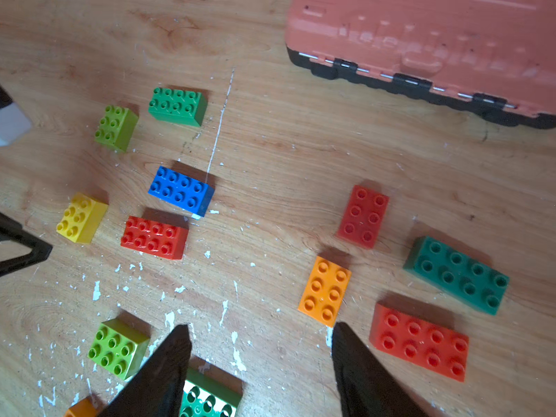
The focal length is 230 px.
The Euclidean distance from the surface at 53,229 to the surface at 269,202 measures 28cm.
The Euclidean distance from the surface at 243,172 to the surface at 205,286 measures 12cm.
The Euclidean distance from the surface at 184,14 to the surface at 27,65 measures 27cm.
